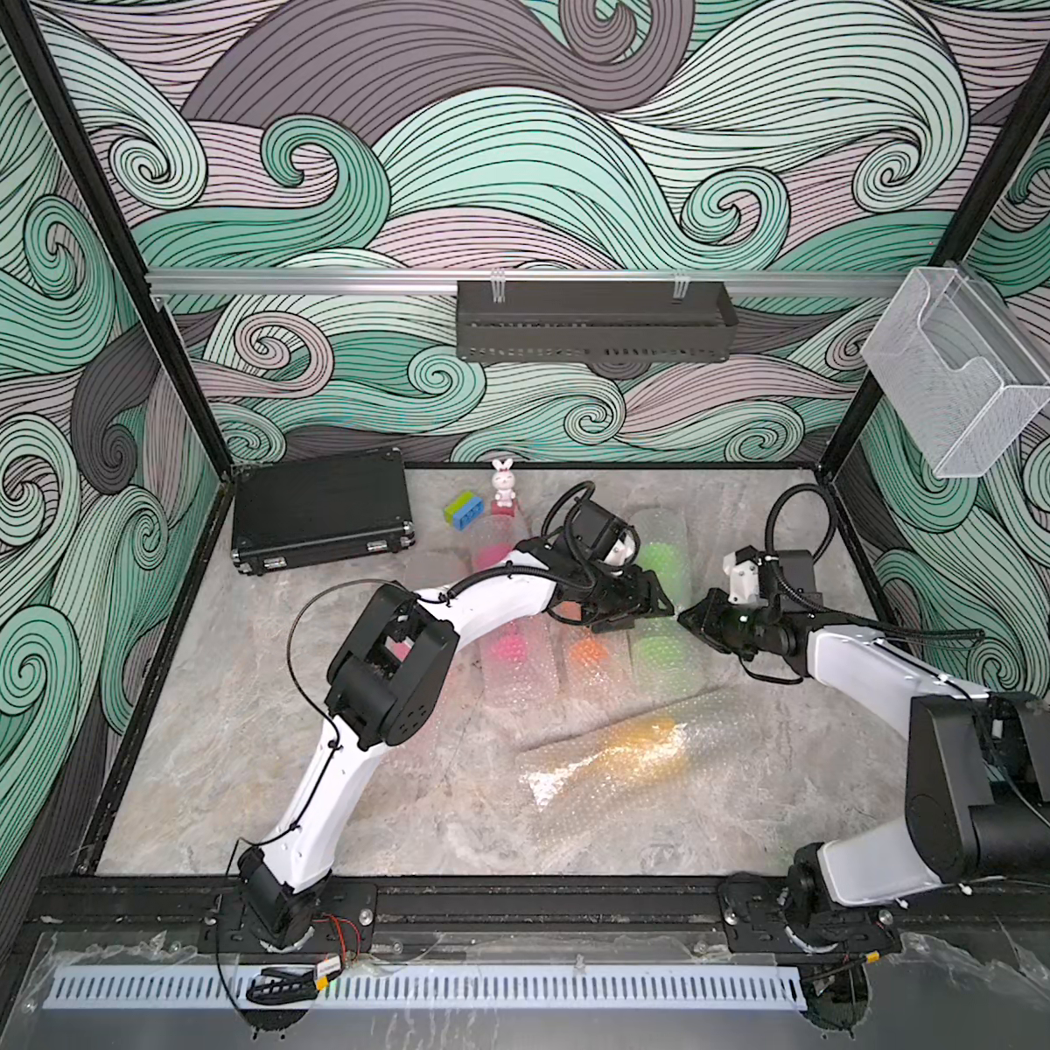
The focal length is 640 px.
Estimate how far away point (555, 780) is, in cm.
77.9
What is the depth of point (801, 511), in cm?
118.0
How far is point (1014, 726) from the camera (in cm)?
48.5
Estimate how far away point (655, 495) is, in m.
1.188
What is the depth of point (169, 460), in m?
1.088
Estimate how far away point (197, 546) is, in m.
1.171
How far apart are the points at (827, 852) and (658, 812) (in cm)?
22.9
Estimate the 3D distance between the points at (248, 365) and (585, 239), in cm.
61.0
